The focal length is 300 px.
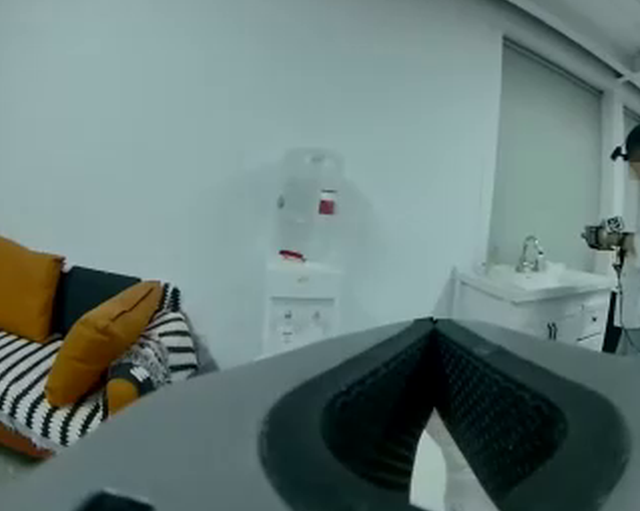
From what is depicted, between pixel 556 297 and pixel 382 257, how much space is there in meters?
0.982

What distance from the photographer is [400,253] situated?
1.653 metres

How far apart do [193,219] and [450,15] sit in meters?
1.952

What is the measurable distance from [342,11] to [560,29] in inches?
72.65

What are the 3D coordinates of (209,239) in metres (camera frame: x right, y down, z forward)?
(-0.521, -0.063, 1.507)

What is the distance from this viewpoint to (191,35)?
1307 millimetres

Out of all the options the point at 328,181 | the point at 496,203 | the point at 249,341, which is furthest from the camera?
the point at 496,203

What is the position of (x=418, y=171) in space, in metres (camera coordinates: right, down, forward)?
(0.536, -0.466, 1.588)

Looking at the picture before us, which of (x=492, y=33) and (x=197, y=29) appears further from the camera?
(x=492, y=33)

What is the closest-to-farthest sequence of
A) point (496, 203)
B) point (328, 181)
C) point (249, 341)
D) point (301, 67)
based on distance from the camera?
point (328, 181) < point (301, 67) < point (249, 341) < point (496, 203)

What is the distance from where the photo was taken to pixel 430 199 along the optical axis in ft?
5.335

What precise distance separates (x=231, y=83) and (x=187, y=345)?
1189mm

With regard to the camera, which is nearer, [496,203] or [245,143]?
[245,143]

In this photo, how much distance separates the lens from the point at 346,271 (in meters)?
1.625

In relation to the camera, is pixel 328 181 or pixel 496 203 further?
pixel 496 203

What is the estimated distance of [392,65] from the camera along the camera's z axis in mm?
1451

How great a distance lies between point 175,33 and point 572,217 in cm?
320.3

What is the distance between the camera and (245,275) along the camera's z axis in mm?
1559

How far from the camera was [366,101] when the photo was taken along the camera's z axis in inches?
58.16

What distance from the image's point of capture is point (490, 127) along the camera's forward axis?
5.275ft

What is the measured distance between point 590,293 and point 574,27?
217.9cm

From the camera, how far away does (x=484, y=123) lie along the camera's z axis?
1596 millimetres

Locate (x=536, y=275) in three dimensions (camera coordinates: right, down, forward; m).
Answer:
(1.385, 0.207, 1.673)
